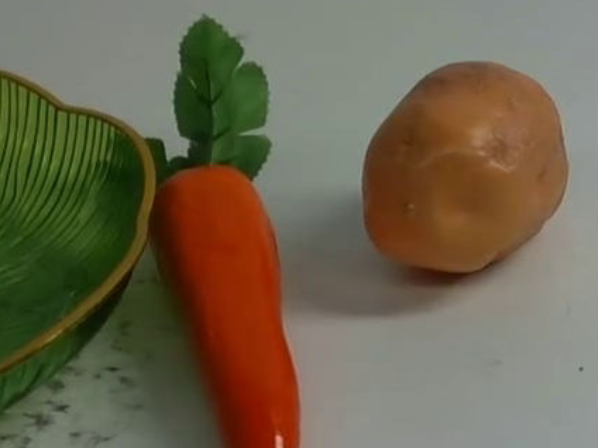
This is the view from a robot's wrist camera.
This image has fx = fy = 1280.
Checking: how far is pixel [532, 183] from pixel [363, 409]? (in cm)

about 10.0 centimetres

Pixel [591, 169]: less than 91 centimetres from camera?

yep

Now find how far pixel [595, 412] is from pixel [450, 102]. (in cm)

about 11.6 centimetres

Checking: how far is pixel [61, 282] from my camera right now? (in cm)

about 44.2 centimetres

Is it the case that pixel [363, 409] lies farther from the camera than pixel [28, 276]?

nope

